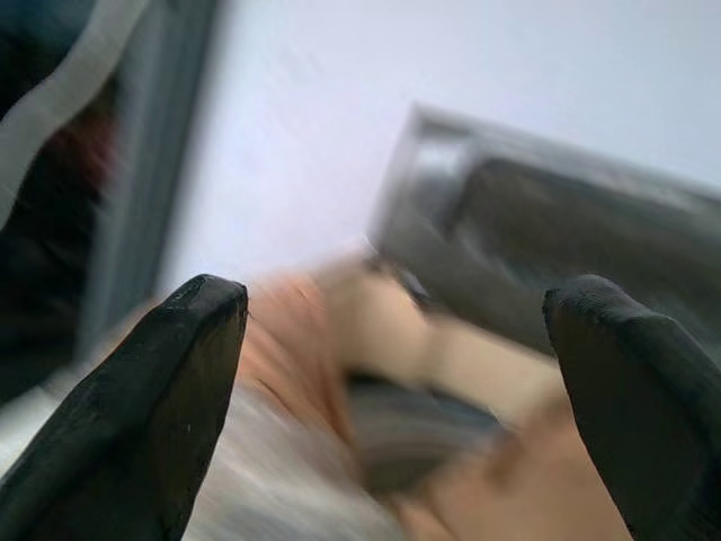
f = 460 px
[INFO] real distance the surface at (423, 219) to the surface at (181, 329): 40.2 cm
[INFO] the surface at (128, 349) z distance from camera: 6.8 cm
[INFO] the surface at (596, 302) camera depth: 8.4 cm
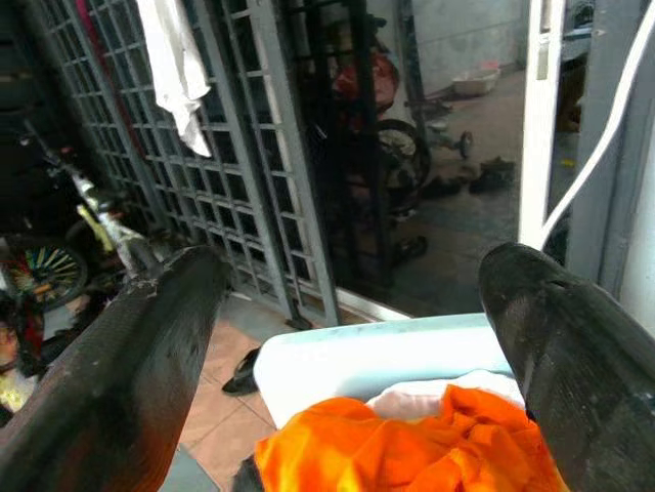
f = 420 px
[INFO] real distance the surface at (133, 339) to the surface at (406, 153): 103.6 cm
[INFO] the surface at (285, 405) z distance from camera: 45.7 cm
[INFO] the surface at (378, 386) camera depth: 43.7 cm
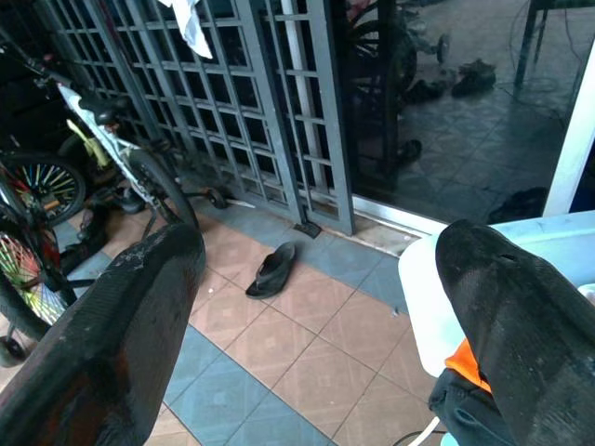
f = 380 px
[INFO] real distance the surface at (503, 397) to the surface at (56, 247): 150.5 cm
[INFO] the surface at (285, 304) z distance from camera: 115.3 cm
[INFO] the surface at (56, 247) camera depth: 129.5 cm
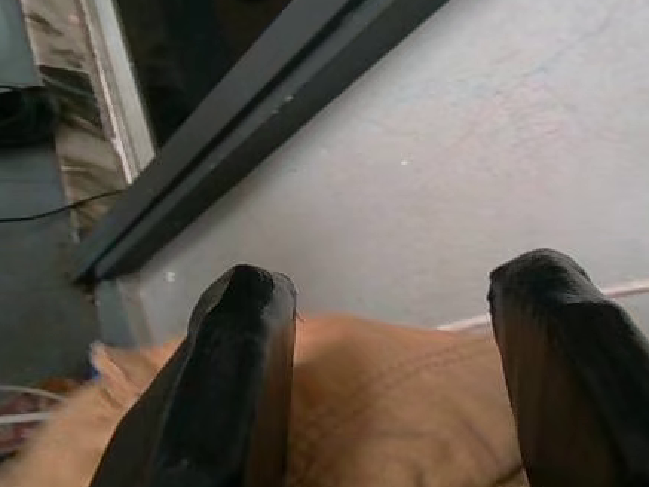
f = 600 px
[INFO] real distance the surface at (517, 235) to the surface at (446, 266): 7.5 cm
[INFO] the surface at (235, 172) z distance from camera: 73.6 cm
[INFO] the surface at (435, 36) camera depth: 53.7 cm
